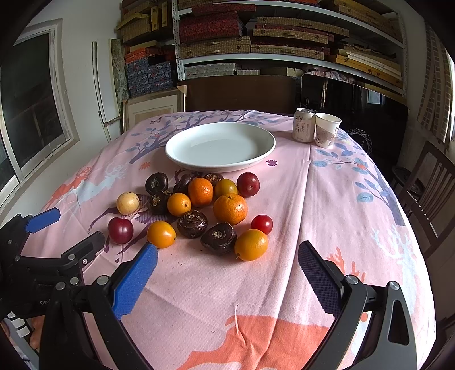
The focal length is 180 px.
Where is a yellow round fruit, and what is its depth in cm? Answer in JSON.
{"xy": [252, 244], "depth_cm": 18.8}
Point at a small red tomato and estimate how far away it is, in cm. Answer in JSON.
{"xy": [263, 222], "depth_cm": 21.8}
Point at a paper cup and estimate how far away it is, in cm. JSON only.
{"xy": [327, 123], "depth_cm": 36.7}
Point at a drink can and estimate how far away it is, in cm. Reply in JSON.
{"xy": [304, 127], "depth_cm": 41.9}
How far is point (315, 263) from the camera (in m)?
0.09
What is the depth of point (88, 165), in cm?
40.9
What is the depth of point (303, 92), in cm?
95.4
